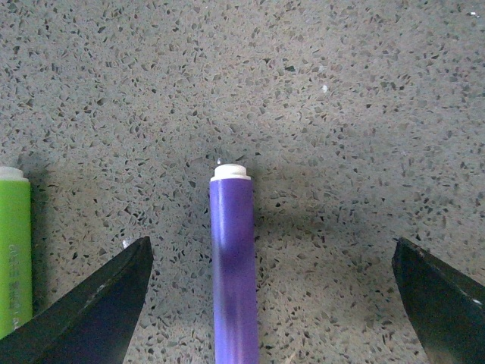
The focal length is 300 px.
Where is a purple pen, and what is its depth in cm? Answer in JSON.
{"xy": [231, 187], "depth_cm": 10.6}
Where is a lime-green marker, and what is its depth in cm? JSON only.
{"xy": [16, 261], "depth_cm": 11.0}
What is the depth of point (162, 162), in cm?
12.1
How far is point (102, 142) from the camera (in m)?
0.123
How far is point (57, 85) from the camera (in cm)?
12.8
